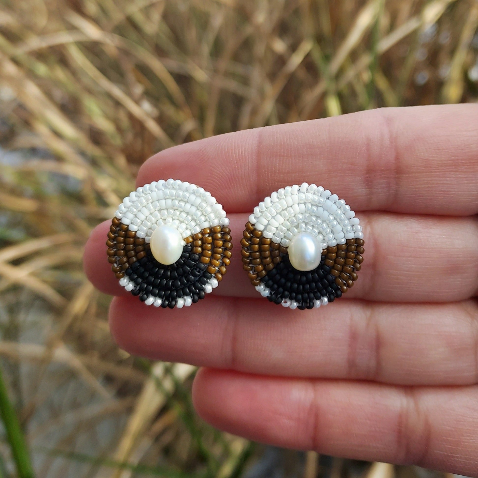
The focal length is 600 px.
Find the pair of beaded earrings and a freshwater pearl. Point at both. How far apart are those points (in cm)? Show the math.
Pair of beaded earrings: pixel (200, 244), depth ~ 11.4 cm
Freshwater pearl: pixel (166, 245), depth ~ 10.9 cm
Difference across the image ~ 0.6 cm
Depth difference = 11.4 - 10.9 = 0.5 cm
Distance = sqrt(difference across the image**2 + depth difference**2) = sqrt(0.6**2 + 0.5**2) = 0.8 cm
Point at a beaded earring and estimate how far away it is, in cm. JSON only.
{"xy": [169, 243], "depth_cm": 10.9}
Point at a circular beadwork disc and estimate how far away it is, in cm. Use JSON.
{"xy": [308, 240], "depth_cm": 11.2}
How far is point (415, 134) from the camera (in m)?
0.118
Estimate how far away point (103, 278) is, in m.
0.118
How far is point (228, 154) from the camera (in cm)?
11.7
